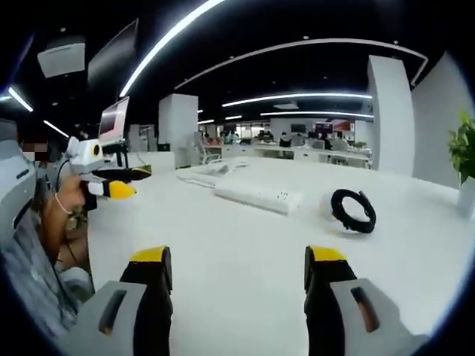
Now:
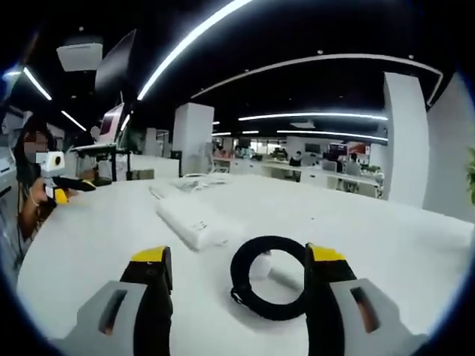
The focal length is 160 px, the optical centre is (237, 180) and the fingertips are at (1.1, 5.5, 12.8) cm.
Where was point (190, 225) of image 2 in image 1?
[271, 197]
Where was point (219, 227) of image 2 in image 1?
[292, 196]
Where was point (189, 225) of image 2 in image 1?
[270, 198]
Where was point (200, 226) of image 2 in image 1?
[283, 195]
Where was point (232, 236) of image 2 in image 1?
[300, 202]
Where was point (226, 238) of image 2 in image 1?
[298, 203]
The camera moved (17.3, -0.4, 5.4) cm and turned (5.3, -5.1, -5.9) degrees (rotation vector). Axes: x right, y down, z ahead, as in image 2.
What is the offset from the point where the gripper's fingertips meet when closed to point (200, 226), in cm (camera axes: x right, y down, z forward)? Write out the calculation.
In image 1: (283, 195)
Lens distortion: small
Without the rotation = (283, 195) rotated by (-5.3, 5.1, 5.9) degrees = (297, 216)
Disparity in x = 297 - 200 = 97 px
Pixels from centre = 297 - 237 = 60 px
Depth = (focal length · move right - pixels from centre · move ahead) / disparity = (160 · 17.3 - 60 · 5.4) / 97 = (2768 - 324) / 97 = 2444 / 97 = 25.2 cm
Right of the camera ≈ -6.2 cm
Down from the camera ≈ 7.6 cm
Offset = (right, down, depth) - fingertips = (-6.2, 7.6, 25.2) - (1.1, 5.5, 12.8) = (-7.3, 2.1, 12.4) cm
Would the fingertips close on that exact spot? no
